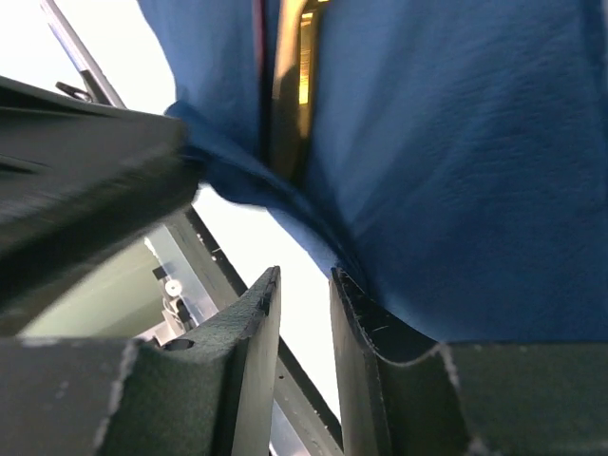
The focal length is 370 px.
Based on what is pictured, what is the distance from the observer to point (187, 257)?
0.468 metres

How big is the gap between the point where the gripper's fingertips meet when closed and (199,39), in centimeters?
11.1

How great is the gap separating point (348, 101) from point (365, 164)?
19 mm

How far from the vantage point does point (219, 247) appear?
1.081 feet

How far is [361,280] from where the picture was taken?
0.138 m

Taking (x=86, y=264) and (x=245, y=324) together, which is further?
(x=86, y=264)

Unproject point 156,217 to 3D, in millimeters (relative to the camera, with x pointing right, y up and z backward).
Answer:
(-51, 4, -123)

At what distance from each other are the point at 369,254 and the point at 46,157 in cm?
9.9

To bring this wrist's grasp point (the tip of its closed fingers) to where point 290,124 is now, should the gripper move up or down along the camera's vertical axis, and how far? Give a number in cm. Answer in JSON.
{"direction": "up", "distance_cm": 5.4}

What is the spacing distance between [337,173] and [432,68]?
5.1 cm

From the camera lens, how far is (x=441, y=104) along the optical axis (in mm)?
81

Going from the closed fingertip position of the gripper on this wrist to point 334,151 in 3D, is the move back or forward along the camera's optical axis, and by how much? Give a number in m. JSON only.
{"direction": "back", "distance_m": 0.029}

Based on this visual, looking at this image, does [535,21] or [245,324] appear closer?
[535,21]

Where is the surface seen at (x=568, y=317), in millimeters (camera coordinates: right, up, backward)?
(55, -18, -78)

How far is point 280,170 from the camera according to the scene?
0.481 ft

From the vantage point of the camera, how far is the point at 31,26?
0.594 metres

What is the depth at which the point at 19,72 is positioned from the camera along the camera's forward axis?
62.3 centimetres

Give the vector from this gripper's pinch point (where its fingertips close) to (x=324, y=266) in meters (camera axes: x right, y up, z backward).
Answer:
(0.008, 0.002, -0.006)

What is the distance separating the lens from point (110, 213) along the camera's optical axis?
11.5 cm

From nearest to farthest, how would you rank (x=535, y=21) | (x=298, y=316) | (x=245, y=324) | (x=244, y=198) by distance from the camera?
(x=535, y=21) → (x=245, y=324) → (x=244, y=198) → (x=298, y=316)

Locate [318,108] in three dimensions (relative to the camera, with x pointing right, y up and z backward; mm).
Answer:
(3, 39, -118)

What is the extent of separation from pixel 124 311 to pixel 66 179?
1938mm

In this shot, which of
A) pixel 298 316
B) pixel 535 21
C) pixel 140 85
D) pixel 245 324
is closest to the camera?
pixel 535 21

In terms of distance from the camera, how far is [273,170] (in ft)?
0.495

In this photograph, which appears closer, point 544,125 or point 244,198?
point 544,125

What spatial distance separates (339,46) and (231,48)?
6.3 cm

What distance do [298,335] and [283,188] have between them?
0.467 ft
